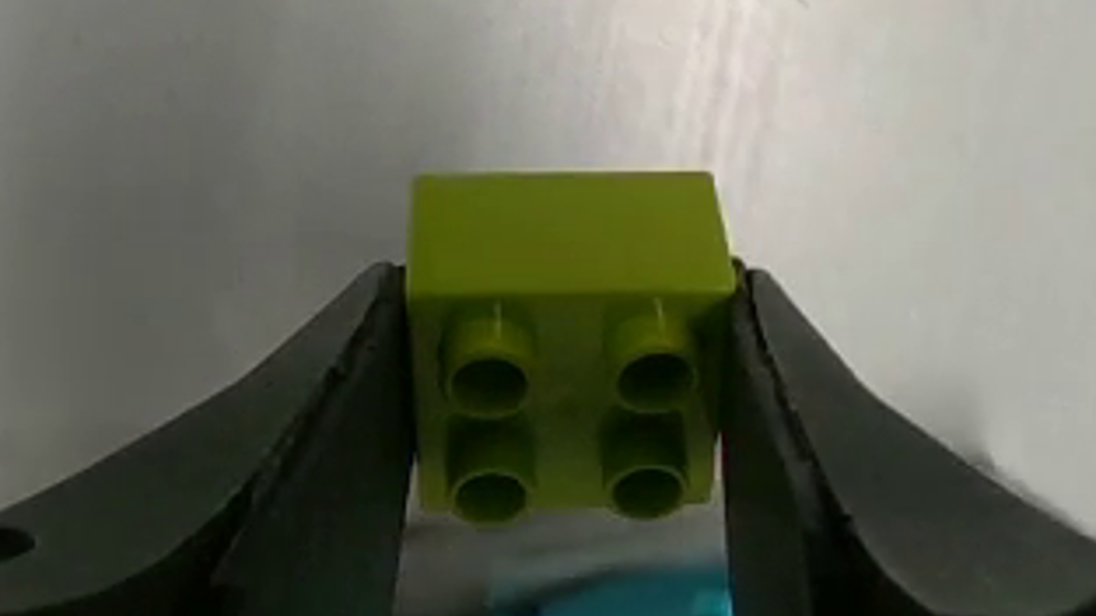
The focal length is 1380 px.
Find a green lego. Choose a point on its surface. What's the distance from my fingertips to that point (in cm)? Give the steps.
Where the fingertips would meet: at (572, 303), depth ≈ 14.9 cm
Green lego: at (565, 295), depth ≈ 13.2 cm
Ahead = object depth - fingertip depth = 13.2 - 14.9 = -1.7 cm
Right of the fingertips ≈ 0.0 cm
Down from the fingertips ≈ -0.3 cm
Straight-line distance = √(ahead² + right² + down²) = √((-1.7)² + 0.0² + (-0.3)²) = 1.7 cm
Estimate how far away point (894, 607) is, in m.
0.063
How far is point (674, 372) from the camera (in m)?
0.138
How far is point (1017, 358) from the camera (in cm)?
31.2
